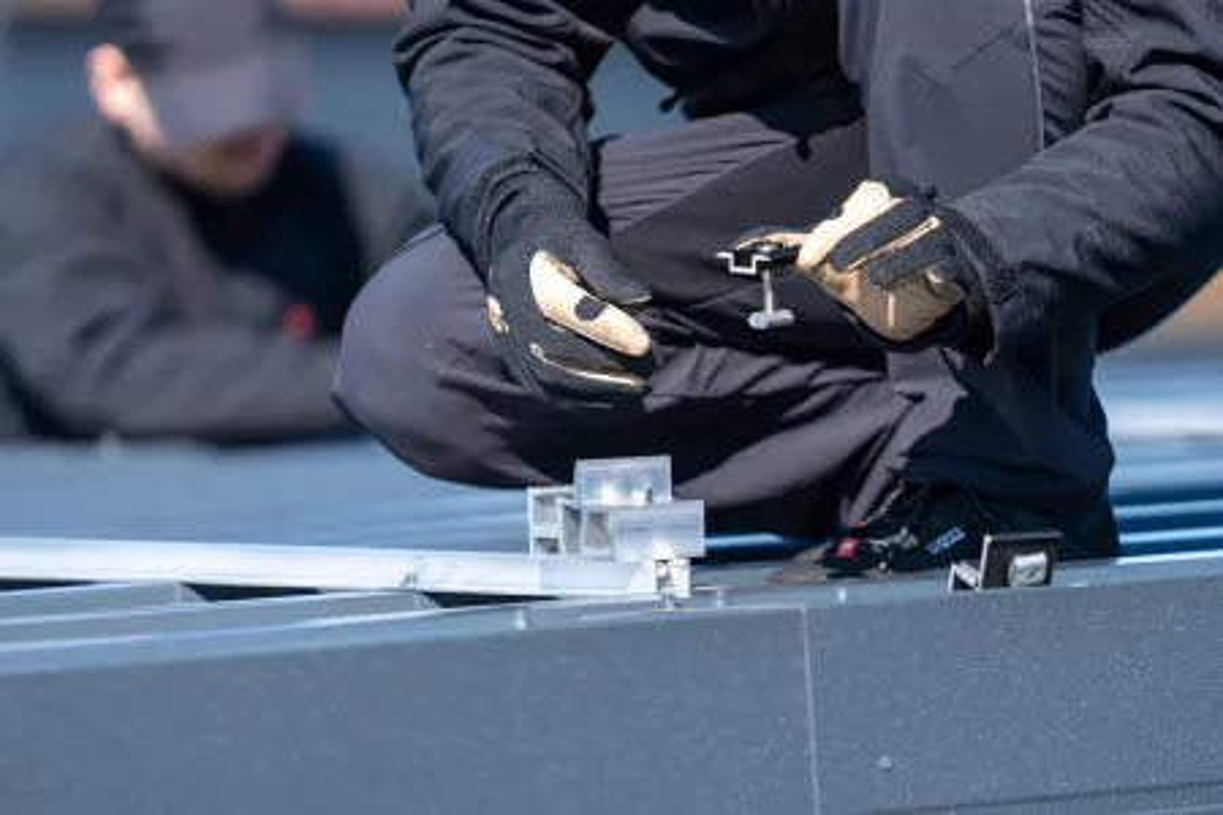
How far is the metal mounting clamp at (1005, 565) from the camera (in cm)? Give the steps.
Edges: (950, 566), (1055, 559)
Real size ≈ 7.6 cm
Size in pixels = sqrt((1055 - 950)^2 + (566 - 559)^2) = 105 px
Focal length ≈ 8150 px
Distance from the camera = focal length * real size / size in pixels = 8150 * 7.6 / 105 = 589.9 cm
